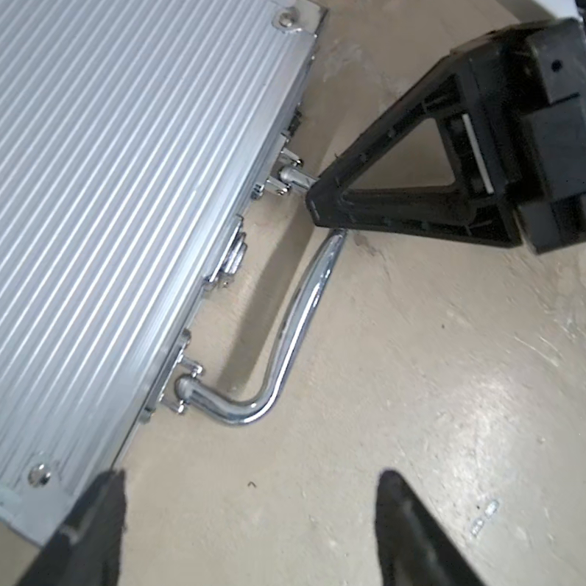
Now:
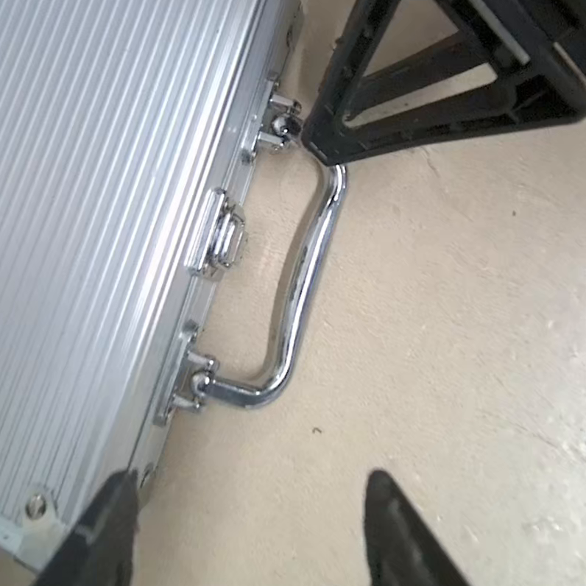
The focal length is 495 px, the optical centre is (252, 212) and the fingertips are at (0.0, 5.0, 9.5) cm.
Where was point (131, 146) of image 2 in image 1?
[178, 158]
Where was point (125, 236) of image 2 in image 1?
[162, 236]
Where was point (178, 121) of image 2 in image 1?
[223, 148]
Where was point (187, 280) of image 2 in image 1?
[197, 290]
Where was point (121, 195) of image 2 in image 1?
[163, 199]
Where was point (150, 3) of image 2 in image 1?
[209, 45]
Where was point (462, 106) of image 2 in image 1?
[436, 211]
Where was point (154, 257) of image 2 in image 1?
[184, 262]
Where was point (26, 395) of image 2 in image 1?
[36, 367]
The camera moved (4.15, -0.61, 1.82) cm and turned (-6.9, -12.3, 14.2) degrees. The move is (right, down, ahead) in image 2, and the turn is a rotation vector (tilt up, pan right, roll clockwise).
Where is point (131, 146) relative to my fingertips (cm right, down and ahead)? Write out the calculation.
In image 1: (178, 158)
Lens distortion: small
Corrected for the turn = (178, 158) rotated by (6.9, 12.3, -14.2) degrees = (265, 105)
Disparity in x = 265 - 131 = 134 px
Pixels from centre = 265 - 252 = 13 px
Depth = (focal length · move right - pixels from centre · move ahead) / disparity = (495 · 4.15 - 13 · 1.82) / 134 = (2054.25 - 23.66) / 134 = 2030.59 / 134 = 15.2 cm
Right of the camera = (x - centre x) · depth / focal length = (131 - 252) · 15.2 / 495 = -3.7 cm
Down from the camera = (y - centre y) · depth / focal length = (146 - 212) · 15.2 / 495 = -2.0 cm
From the fingertips = (right, down, depth) - fingertips = (-3.7, -2.0, 15.2) - (0.0, 5.0, 9.5) = (-3.7, -7.0, 5.7) cm
Is that point where the fingertips would close? no
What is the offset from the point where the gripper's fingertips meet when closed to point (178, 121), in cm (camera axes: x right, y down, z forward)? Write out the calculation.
In image 1: (223, 148)
Lens distortion: small
Corrected for the turn = (223, 148) rotated by (6.9, 12.3, -14.2) degrees = (307, 82)
Disparity in x = 307 - 178 = 129 px
Pixels from centre = 307 - 252 = 55 px
Depth = (focal length · move right - pixels from centre · move ahead) / disparity = (495 · 4.15 - 55 · 1.82) / 129 = (2054.25 - 100.1) / 129 = 1954.15 / 129 = 15.1 cm
Right of the camera ≈ -2.3 cm
Down from the camera ≈ -2.6 cm
From the fingertips = (right, down, depth) - fingertips = (-2.3, -2.6, 15.1) - (0.0, 5.0, 9.5) = (-2.3, -7.6, 5.6) cm
Is that point where the fingertips would close? no
